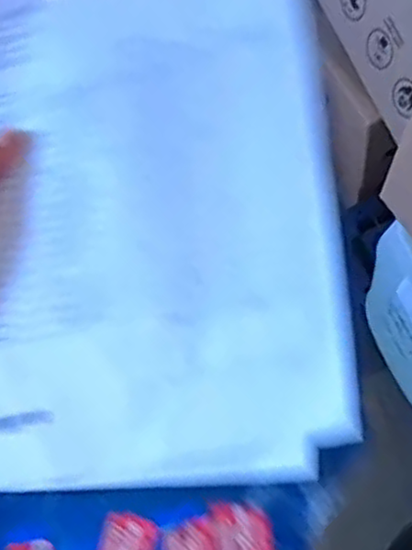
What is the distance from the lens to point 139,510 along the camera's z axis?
31.9cm

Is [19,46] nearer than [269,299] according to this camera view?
No

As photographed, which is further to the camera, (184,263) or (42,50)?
(42,50)

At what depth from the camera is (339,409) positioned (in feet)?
0.93

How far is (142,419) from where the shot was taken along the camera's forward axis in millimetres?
328

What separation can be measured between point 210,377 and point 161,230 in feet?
0.27

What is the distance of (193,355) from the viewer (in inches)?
12.92

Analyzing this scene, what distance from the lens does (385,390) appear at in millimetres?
1336

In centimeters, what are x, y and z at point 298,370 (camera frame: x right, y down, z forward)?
(4.0, 4.1, 29.7)

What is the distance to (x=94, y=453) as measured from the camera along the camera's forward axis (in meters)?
0.33

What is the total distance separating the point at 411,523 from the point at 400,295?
57.8 centimetres

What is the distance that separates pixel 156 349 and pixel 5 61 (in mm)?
207

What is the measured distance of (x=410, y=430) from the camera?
130.7cm

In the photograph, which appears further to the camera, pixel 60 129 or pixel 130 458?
pixel 60 129

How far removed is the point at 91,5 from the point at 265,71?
12.4cm

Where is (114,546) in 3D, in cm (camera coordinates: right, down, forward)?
(-4.2, 12.5, 32.0)

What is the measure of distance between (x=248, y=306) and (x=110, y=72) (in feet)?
0.53

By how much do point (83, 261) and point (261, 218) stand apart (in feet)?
0.33

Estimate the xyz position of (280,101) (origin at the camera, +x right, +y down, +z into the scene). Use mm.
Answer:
(36, -83, 343)

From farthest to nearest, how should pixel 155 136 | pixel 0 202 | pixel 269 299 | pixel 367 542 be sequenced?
pixel 367 542, pixel 0 202, pixel 155 136, pixel 269 299

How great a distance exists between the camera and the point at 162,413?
1.064 feet

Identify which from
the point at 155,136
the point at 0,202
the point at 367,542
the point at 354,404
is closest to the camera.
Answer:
the point at 354,404

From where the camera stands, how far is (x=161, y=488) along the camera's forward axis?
31.5 centimetres
